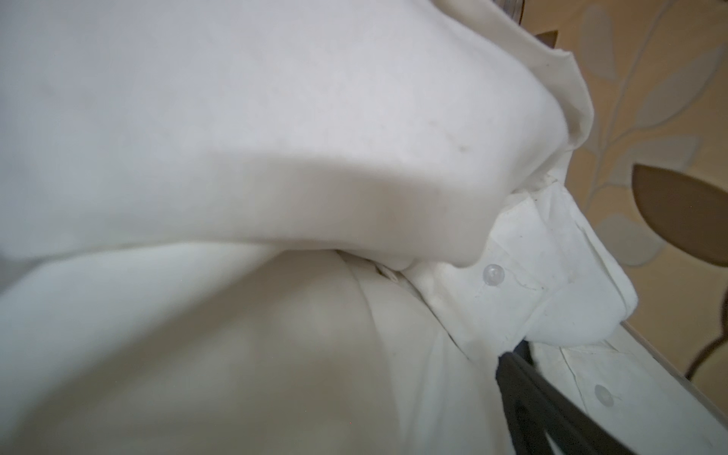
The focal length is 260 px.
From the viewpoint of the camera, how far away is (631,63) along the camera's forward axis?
260mm

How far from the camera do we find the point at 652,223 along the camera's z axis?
25.6 centimetres

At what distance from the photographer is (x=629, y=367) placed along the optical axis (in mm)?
202

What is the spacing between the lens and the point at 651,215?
0.837 feet

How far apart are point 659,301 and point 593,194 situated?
0.121 m

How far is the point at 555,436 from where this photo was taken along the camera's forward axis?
0.215 feet

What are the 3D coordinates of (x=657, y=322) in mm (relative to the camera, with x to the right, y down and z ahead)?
(284, 93, 250)

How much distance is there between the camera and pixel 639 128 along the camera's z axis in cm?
25.9

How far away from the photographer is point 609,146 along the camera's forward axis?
289mm

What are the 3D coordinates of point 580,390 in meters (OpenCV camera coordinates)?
(0.152, 0.114, 0.182)

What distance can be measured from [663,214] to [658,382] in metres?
0.146

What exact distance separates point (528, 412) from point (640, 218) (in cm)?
30.4

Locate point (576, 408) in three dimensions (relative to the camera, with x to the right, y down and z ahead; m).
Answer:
(0.053, 0.045, 0.065)

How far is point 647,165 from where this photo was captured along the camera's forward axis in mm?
256

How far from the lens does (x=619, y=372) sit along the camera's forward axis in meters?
0.199
